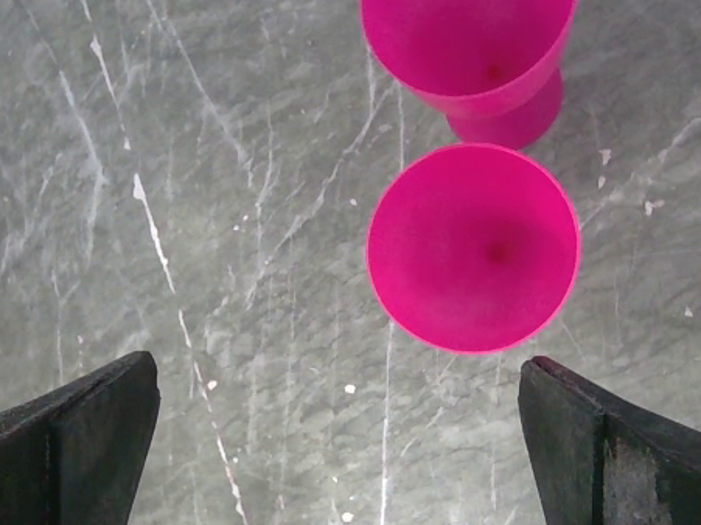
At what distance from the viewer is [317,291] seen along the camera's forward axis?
437 millimetres

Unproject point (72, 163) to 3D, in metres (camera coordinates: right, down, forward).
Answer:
(-0.228, -0.080, 0.506)

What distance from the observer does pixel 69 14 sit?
1.654ft

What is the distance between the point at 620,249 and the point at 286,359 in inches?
9.40

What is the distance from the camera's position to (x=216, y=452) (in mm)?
467

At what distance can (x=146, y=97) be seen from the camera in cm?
48.2

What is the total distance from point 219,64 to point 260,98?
43 millimetres

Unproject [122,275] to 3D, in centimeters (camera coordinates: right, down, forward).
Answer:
(-18.3, 1.1, 49.2)

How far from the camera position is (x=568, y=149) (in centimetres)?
38.2

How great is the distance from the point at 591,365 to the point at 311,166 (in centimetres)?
23.0

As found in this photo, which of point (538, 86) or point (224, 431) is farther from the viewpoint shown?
point (224, 431)

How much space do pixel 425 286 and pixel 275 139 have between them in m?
0.204

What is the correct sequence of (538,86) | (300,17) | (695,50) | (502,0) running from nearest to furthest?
(538,86) < (502,0) < (695,50) < (300,17)

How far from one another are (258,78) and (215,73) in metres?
0.037

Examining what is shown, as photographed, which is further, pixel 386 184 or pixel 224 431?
pixel 224 431

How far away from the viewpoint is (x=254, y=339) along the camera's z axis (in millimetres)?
455

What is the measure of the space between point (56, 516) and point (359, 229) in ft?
1.119

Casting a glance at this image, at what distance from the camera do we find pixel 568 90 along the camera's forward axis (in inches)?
15.00

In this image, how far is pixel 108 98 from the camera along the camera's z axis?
0.493 meters

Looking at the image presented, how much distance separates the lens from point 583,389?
0.116 metres

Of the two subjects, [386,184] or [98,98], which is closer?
[386,184]

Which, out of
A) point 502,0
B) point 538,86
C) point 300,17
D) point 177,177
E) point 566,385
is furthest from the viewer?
point 177,177

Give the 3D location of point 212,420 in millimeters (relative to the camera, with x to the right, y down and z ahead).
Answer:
(-107, 122, 468)
